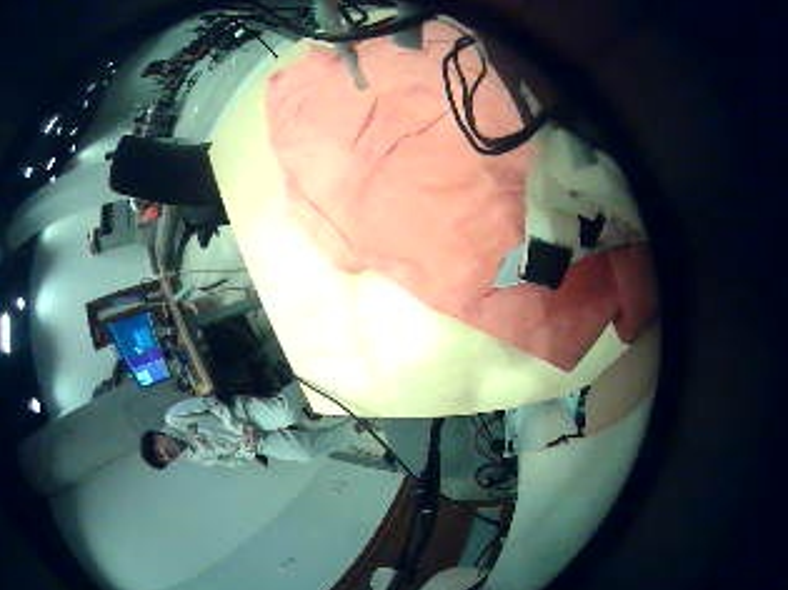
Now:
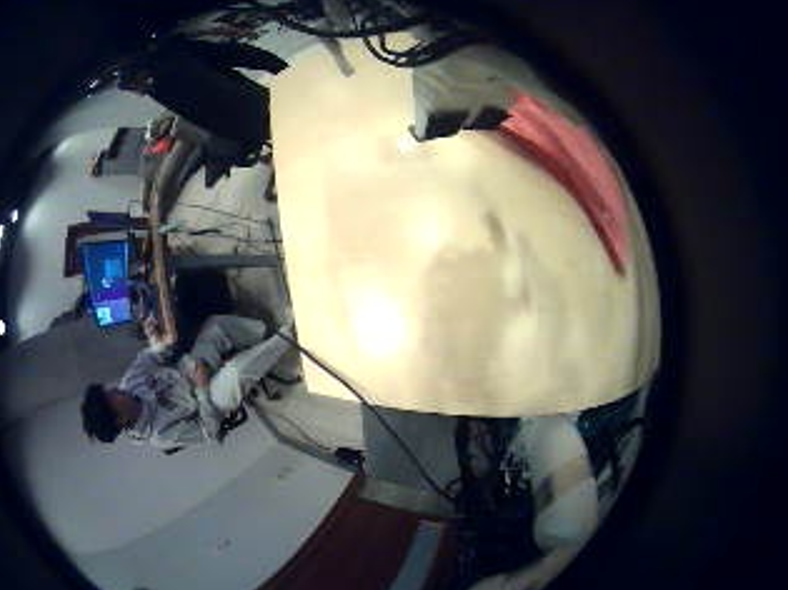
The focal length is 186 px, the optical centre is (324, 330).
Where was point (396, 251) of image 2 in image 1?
[333, 297]
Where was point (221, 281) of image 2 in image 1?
[242, 324]
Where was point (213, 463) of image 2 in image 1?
[271, 486]
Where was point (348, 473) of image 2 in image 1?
[400, 474]
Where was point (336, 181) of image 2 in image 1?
[278, 250]
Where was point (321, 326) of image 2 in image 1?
[306, 362]
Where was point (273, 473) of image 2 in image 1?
[329, 488]
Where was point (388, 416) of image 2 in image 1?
[399, 418]
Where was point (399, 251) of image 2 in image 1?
[335, 297]
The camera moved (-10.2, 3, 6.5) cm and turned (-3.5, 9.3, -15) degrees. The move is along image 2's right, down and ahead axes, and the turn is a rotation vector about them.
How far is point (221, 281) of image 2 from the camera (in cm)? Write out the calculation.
Match in image 1: (242, 324)
Lens distortion: too large to triangulate
Estimated depth ≈ 174.1 cm
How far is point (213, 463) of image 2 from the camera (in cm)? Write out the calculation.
Match in image 1: (271, 486)
Lens distortion: too large to triangulate
Estimated depth ≈ 132.2 cm
